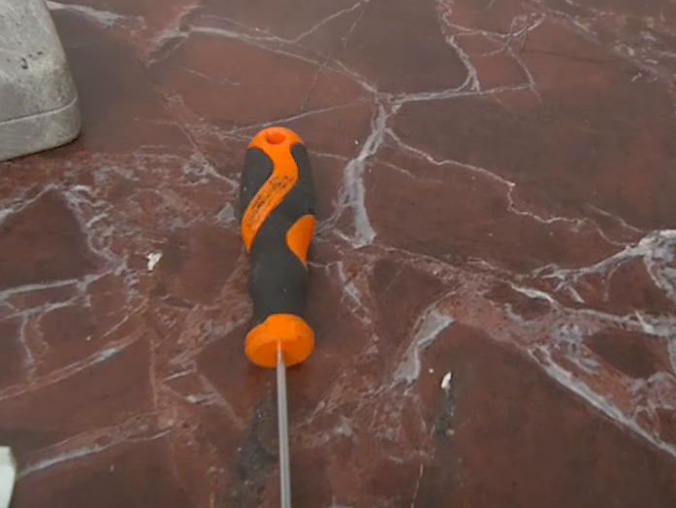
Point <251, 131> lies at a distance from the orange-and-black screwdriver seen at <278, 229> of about 6.8 centimeters.
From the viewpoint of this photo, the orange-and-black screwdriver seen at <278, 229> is 21.5 centimeters away.
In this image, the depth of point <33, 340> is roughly 20.7 centimeters.
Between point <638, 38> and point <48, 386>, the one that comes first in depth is point <48, 386>.
